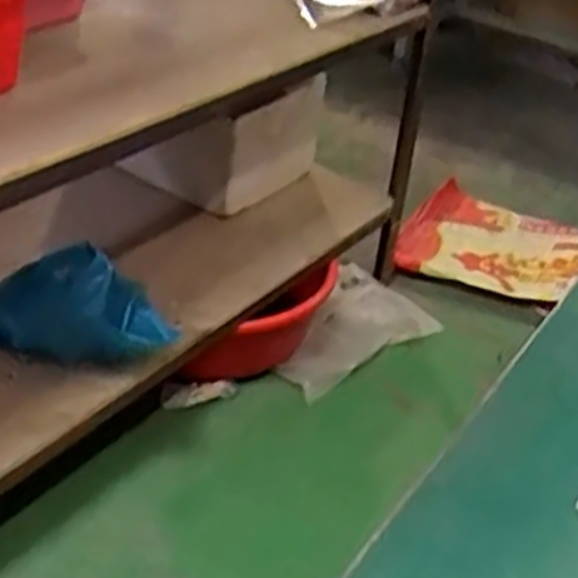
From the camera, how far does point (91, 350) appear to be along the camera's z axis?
1.214 metres

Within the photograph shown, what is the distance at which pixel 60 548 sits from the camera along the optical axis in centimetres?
123.8

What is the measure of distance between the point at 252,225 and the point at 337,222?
0.147m

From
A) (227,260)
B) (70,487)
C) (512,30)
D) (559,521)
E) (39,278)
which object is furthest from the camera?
(512,30)

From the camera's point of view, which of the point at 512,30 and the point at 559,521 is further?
the point at 512,30

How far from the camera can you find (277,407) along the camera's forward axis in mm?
1510

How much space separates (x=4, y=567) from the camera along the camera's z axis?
1.181 meters

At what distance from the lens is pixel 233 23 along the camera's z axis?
4.426ft

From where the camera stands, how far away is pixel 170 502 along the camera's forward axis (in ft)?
4.548

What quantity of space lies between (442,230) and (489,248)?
0.403 feet

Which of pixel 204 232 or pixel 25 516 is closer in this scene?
pixel 25 516

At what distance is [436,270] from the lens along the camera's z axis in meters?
1.805

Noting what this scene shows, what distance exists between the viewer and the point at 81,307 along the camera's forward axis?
120.5 cm

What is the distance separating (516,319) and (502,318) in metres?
0.024

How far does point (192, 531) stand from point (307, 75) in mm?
760

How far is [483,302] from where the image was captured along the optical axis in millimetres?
1698

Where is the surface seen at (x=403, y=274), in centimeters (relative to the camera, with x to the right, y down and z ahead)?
(21.7, -2.8, 174.5)

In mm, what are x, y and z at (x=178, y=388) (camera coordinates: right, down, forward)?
(-181, 163, 1492)

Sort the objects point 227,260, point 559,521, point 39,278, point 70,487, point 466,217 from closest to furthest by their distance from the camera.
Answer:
point 559,521 < point 39,278 < point 70,487 < point 227,260 < point 466,217

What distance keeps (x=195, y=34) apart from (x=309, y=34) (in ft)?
0.563

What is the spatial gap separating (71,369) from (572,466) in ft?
2.854

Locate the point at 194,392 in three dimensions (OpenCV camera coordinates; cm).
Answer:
(-15.5, 16.9, 149.7)
